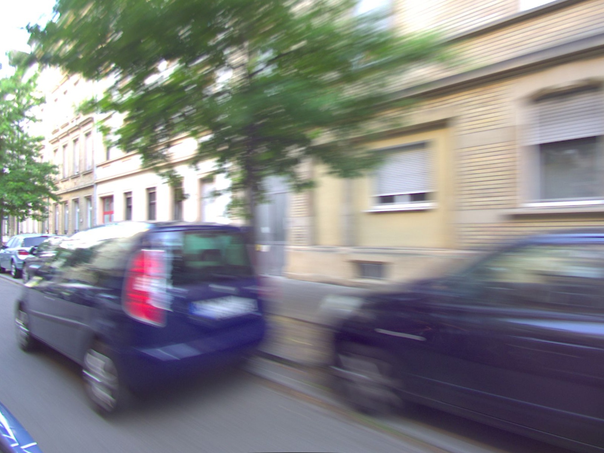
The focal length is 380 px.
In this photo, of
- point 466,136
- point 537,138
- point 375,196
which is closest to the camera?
point 537,138

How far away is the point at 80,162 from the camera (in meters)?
22.2

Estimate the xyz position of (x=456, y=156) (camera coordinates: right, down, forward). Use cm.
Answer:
(310, -137, 759)

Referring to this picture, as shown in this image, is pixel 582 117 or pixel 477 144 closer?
pixel 582 117

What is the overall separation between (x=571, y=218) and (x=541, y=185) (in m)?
0.89

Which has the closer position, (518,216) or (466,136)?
(518,216)

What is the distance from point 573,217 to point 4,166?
2274 centimetres

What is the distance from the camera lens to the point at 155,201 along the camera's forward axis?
17323 millimetres

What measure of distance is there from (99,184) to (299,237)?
14730mm

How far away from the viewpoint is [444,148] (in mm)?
7828

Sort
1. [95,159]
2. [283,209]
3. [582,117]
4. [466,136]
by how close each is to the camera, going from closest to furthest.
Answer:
[582,117]
[466,136]
[283,209]
[95,159]

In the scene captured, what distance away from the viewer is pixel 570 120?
21.1 feet

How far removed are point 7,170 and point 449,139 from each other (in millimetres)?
21561

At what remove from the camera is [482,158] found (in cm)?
719

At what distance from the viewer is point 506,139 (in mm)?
6918

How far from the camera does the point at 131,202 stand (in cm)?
1859

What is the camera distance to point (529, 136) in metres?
6.83

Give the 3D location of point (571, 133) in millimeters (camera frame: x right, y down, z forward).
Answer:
(4541, -1516, 6406)

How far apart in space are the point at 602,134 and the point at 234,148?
6.25 m

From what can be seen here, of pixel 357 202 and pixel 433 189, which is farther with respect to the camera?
pixel 357 202

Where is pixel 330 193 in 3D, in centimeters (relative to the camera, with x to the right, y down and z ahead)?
(76, -83, 982)

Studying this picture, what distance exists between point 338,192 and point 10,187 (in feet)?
58.1

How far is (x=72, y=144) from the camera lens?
23.3m
